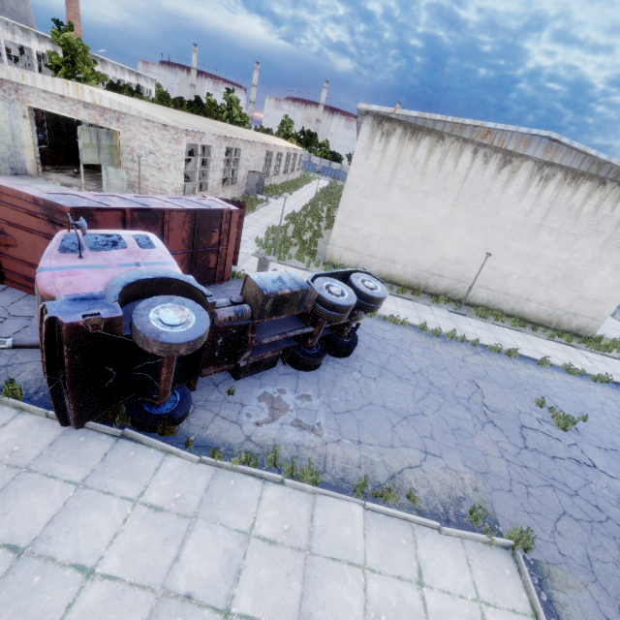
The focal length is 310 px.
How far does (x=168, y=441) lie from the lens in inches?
250

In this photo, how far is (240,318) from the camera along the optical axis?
6.87 m

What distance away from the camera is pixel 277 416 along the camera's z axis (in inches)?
300

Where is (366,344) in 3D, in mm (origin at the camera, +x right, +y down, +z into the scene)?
(2131, 1293, 11656)

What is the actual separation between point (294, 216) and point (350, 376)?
65.5 ft

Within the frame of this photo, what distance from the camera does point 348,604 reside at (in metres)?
4.75

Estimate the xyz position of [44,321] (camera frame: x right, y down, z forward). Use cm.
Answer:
(-385, 16, 449)

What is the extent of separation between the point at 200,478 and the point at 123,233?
5.31 metres

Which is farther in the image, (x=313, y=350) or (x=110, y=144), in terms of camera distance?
(x=110, y=144)

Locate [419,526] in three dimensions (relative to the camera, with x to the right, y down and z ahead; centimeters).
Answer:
(216, 425, 609)

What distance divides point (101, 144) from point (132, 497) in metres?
18.9

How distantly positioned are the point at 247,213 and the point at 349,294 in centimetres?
1853

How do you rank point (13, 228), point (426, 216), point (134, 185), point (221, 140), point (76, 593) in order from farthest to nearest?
point (221, 140), point (134, 185), point (426, 216), point (13, 228), point (76, 593)

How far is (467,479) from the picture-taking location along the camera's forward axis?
24.2 ft

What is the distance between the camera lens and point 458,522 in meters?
6.36

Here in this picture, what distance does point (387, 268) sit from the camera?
18016 mm

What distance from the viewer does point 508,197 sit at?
15.6 m

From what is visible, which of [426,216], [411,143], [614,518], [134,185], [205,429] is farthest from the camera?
[134,185]

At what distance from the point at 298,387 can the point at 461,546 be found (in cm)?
483

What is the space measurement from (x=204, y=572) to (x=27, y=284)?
938 centimetres

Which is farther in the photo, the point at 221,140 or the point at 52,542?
the point at 221,140

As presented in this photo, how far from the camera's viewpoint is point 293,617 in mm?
4465

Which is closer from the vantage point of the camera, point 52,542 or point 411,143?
point 52,542
